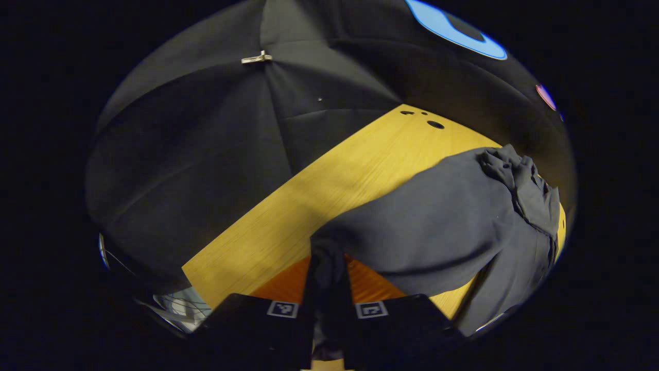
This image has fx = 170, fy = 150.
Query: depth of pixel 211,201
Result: Roughly 0.493 m.
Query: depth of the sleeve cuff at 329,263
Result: Roughly 0.116 m.
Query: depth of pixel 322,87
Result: Roughly 0.472 m.
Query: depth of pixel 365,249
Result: Roughly 0.135 m.
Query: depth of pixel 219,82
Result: Roughly 0.307 m.
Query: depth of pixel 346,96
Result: Roughly 0.498 m.
